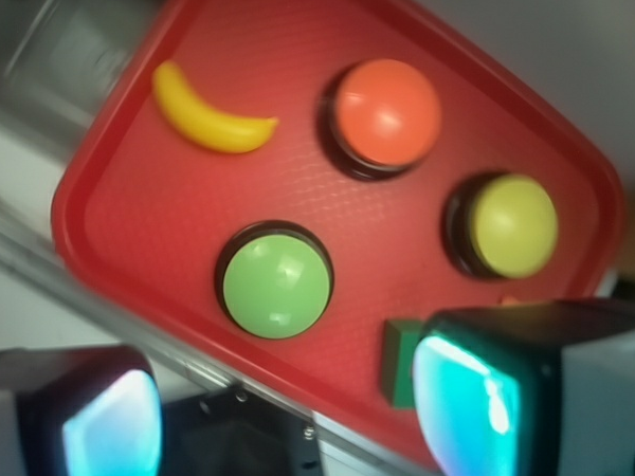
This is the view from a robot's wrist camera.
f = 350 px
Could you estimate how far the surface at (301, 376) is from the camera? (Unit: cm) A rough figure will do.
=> I'd say 24 cm.
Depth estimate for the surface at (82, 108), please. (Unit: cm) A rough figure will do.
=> About 21 cm.
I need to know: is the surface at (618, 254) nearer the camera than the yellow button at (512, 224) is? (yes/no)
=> no
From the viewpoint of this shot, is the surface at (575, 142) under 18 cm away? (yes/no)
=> no
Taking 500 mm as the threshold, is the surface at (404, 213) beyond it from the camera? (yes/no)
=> no
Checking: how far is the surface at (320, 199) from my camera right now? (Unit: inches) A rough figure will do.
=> The surface at (320, 199) sits about 9 in away.
